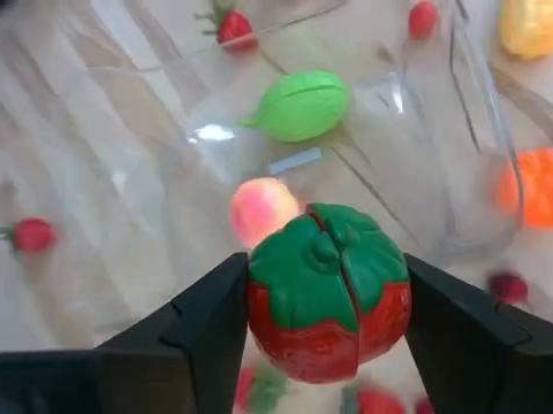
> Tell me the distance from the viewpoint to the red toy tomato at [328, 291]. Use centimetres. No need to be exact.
roughly 8 cm
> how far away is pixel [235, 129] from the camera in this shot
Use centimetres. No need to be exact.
roughly 33 cm
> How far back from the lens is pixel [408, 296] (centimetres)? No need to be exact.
roughly 9 cm
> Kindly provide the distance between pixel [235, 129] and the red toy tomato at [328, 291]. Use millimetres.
roughly 265 mm
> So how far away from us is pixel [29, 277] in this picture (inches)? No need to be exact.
roughly 14 in
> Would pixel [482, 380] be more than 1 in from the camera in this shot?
yes
